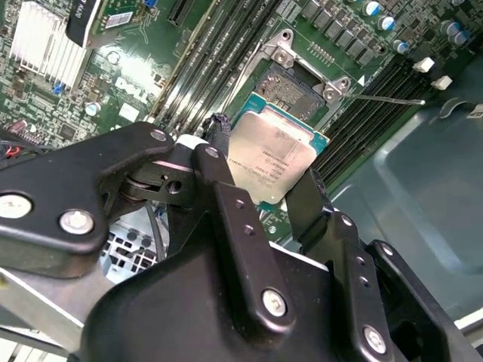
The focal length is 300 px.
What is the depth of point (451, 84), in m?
0.219
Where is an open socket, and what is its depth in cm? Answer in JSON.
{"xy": [290, 82], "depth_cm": 22.2}
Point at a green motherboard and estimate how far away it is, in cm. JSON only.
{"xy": [127, 82], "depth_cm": 22.6}
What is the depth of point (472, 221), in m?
0.159
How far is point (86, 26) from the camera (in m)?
0.142
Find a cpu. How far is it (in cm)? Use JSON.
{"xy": [275, 154], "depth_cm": 14.8}
